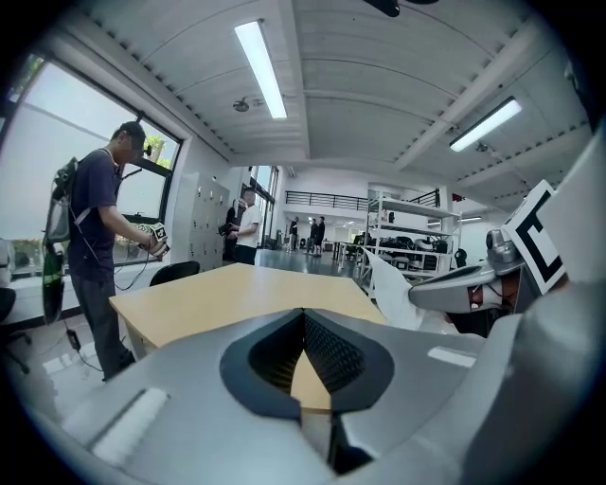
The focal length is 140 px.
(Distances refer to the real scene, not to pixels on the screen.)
| direct distance pixel (228, 288)–pixel (414, 131) | 292 centimeters. |
| sensor-to-pixel (228, 288) distance | 62 centimeters. |
| 3D dist pixel (259, 129) to pixel (207, 236) | 202 centimeters. |
| Euclidean pixel (242, 165)–pixel (422, 176) | 408 centimeters. |
| pixel (242, 165) range from camera | 290 centimeters. |
| sensor-to-pixel (207, 236) distance | 212 centimeters. |
| pixel (244, 273) distance from lens | 91 centimeters. |
| closer to camera (pixel (259, 129) vs pixel (422, 176)) | Pixel (259, 129). |
